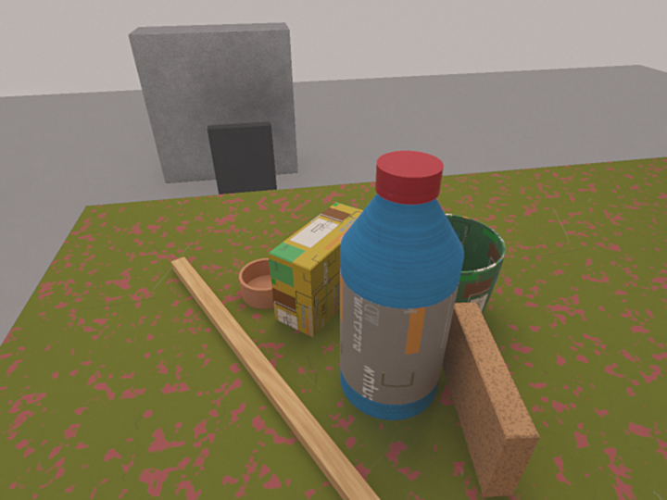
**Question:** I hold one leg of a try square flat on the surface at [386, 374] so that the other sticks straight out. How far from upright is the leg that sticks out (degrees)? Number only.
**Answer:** 90

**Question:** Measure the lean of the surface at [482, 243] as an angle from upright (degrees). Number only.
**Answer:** 1

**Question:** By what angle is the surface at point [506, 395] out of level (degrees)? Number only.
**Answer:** 0

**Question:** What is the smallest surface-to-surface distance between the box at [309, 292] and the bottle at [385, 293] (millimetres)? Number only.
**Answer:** 29

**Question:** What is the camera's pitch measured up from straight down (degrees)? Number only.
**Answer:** 55

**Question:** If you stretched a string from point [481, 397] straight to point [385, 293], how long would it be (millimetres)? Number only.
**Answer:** 75

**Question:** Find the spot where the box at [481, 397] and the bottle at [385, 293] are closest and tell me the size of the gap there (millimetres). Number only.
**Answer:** 6

